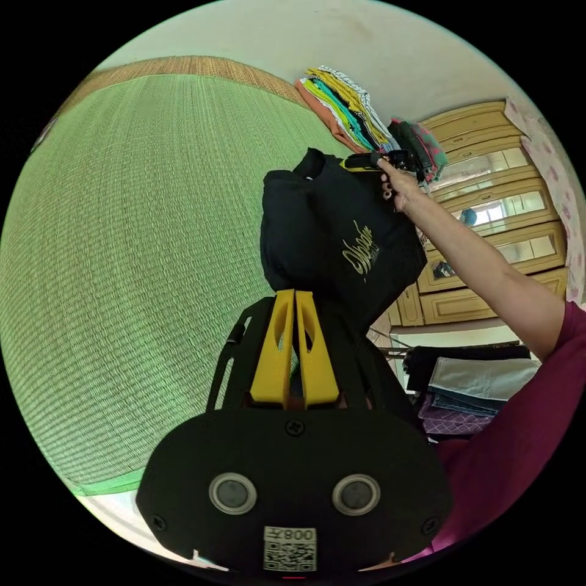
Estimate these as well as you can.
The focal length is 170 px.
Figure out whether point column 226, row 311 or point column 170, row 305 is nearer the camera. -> Point column 170, row 305.
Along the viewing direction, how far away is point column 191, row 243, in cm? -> 21.6 centimetres.
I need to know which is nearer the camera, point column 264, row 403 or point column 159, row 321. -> Point column 264, row 403.
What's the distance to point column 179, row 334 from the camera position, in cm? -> 19.1 centimetres.
